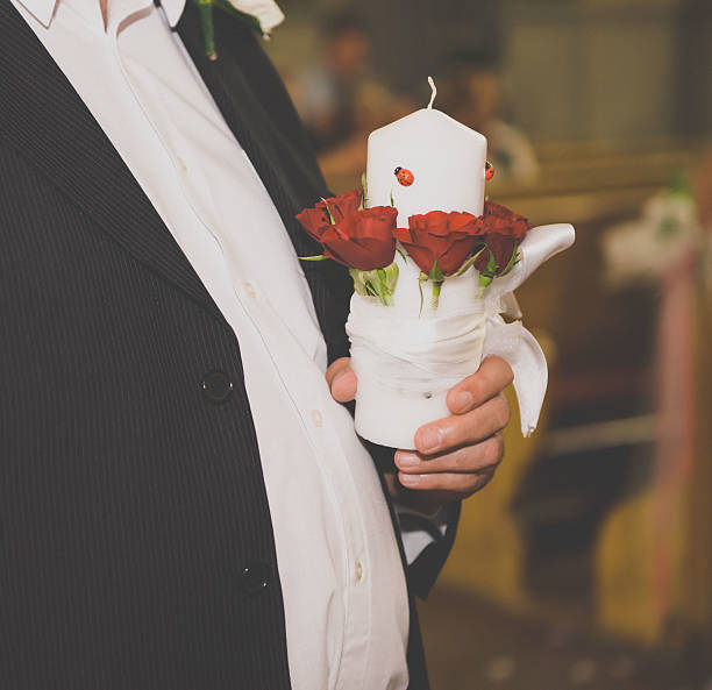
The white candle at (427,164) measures 7 centimeters across.
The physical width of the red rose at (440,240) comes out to 5 centimeters.
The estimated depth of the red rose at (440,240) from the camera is 84 centimeters.
